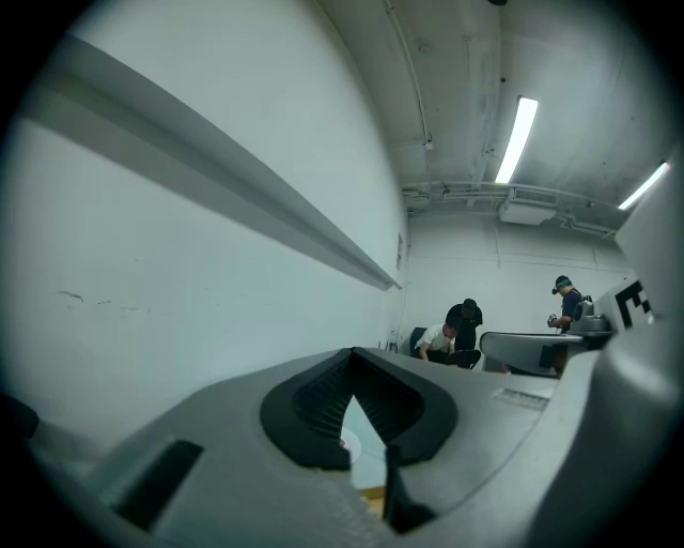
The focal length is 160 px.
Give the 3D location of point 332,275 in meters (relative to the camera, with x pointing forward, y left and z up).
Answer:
(1.122, 0.079, -0.020)

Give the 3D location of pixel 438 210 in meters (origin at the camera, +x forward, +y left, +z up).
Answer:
(2.783, -1.851, 1.224)

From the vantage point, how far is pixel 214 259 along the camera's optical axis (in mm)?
465

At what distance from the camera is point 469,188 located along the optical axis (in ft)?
6.904

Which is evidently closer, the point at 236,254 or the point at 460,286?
the point at 236,254

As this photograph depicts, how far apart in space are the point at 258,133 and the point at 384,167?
1554 millimetres

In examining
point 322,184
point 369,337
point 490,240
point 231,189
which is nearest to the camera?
point 231,189

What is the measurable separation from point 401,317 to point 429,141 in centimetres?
258.3

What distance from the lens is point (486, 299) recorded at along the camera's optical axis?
2159 mm

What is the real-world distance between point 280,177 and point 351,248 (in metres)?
0.733

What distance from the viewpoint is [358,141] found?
1017 millimetres

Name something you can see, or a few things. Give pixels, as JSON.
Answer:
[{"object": "container", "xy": [374, 497]}]

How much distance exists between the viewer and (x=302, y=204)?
662mm

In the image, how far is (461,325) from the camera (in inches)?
62.20

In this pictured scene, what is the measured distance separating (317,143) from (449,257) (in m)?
2.822

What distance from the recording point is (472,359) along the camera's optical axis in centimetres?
120.8

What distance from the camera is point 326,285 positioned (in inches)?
41.75

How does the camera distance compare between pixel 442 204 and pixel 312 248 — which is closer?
pixel 312 248
